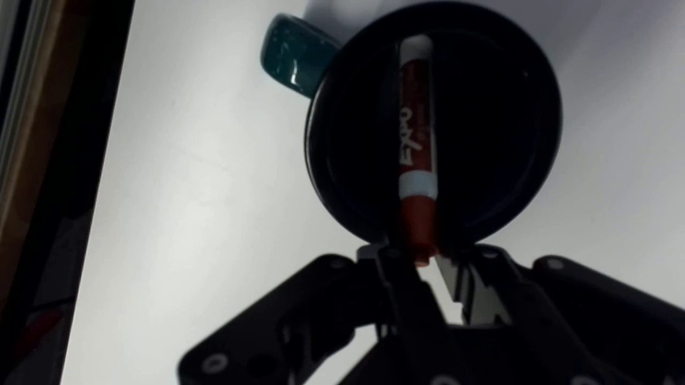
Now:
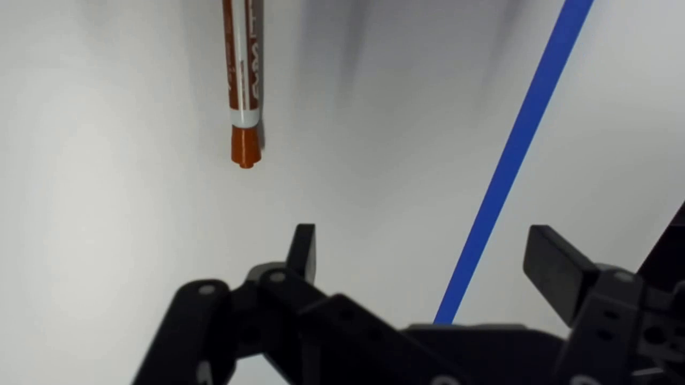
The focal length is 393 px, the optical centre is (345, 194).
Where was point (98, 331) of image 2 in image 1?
out of view
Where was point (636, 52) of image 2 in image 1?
out of view
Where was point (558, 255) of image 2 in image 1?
on the gripper
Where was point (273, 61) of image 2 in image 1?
hidden
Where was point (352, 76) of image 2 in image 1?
hidden
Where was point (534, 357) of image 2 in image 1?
on the gripper
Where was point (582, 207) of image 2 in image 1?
out of view
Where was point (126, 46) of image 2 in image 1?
hidden
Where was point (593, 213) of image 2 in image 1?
out of view
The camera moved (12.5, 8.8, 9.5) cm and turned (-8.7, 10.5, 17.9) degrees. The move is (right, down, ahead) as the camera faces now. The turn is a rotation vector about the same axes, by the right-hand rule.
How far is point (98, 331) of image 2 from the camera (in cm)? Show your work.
Same point in image 1: out of view, so can't triangulate
Depth ~ 29.0 cm
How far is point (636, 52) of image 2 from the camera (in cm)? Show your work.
Same point in image 1: out of view, so can't triangulate
Depth ~ 30.4 cm
